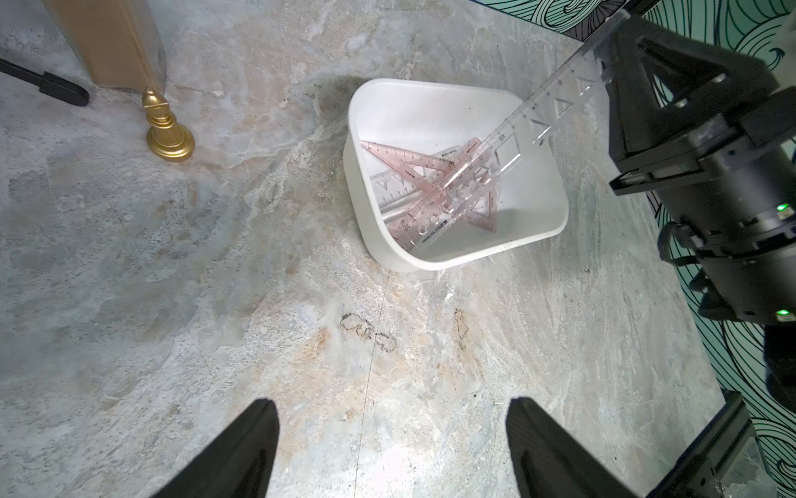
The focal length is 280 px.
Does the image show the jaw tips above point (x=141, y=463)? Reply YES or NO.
YES
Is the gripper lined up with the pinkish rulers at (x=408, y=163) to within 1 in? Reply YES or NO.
NO
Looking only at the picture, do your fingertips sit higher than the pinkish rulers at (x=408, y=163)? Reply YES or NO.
NO
